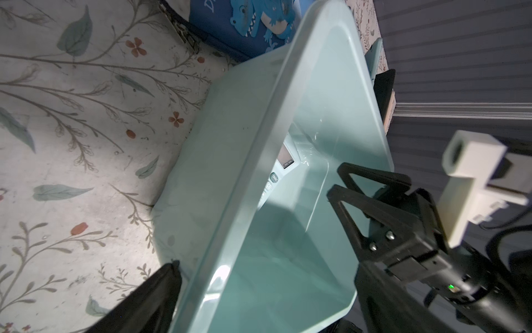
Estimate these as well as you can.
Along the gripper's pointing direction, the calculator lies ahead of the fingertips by 19 cm.
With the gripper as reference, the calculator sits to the right.
